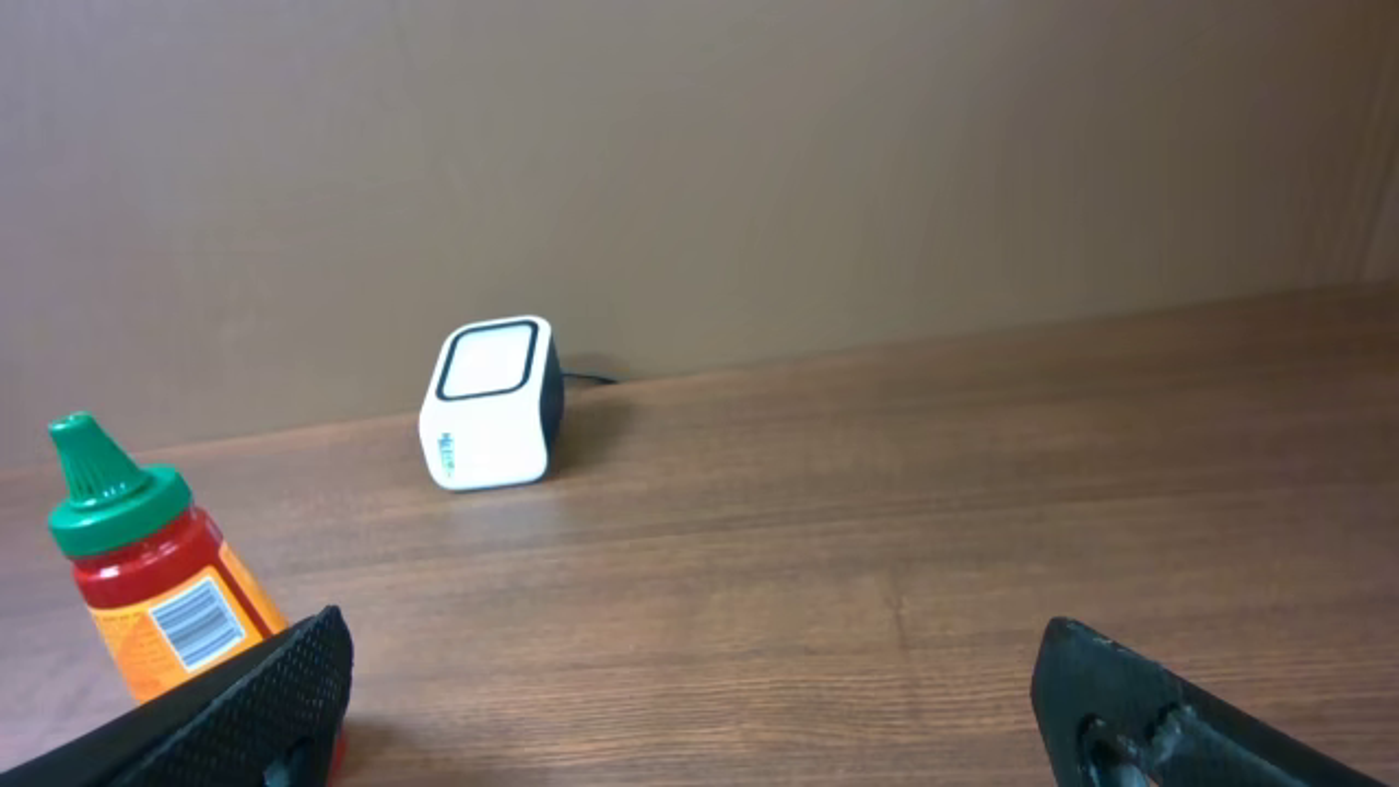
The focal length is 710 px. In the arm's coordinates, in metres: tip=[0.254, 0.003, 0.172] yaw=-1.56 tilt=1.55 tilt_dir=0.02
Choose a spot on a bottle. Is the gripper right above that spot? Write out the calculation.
Bottle: pixel (160, 589)
Where the gripper would land: below the picture
Offset right in the picture ≈ -0.125 m
Offset up in the picture ≈ 0.053 m
Picture right, in the arm's axes = (cos(yaw), sin(yaw)) = (cos(-1.56), sin(-1.56)) = (0.011, -1.000)
Picture up, in the arm's axes = (-sin(yaw), cos(yaw)) = (1.000, 0.011)
Move = offset right * picture right + offset up * picture up = -0.125 * (0.011, -1.000) + 0.053 * (1.000, 0.011) = (0.052, 0.126) m
New position = tip + move = (0.254, 0.003) + (0.052, 0.126) = (0.306, 0.129) m
Length of the move = sqrt(0.052^2 + 0.126^2) = 0.136 m
Lined up (within 0.02 m)? 0.136 >= 0.02, so no
